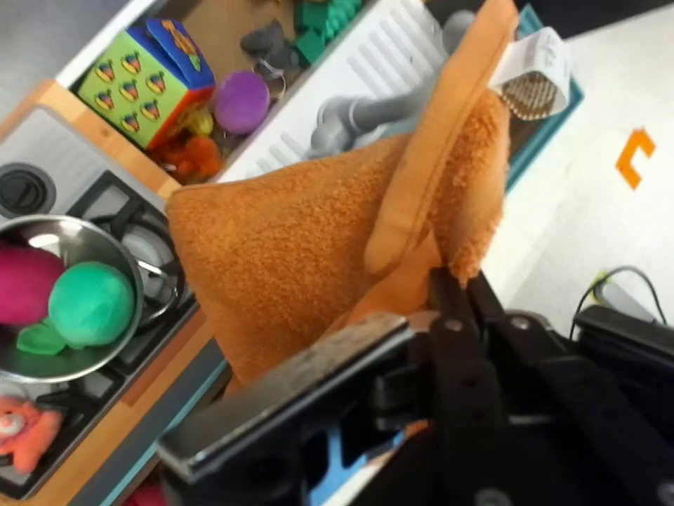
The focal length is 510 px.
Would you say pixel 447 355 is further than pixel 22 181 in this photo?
No

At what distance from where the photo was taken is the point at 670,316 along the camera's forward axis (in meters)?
1.51

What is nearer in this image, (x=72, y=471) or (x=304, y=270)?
(x=304, y=270)

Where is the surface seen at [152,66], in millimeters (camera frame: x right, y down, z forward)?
(-156, -160, 457)

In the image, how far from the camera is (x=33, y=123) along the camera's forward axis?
0.45 m

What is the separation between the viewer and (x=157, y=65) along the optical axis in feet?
1.50

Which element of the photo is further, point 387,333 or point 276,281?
point 276,281

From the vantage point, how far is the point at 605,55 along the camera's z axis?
4.119ft

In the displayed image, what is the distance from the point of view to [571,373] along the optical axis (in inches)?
3.84

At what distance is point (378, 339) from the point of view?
0.11 meters

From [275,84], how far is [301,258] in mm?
432

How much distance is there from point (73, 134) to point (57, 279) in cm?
12.6

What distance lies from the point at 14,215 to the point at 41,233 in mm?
50

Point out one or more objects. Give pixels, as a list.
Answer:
- white tag [536,74]

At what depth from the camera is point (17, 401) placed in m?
0.47

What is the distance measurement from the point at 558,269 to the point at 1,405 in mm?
1244

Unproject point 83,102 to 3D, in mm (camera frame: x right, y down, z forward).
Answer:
(-225, -135, 484)

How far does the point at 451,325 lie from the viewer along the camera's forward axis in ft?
0.40
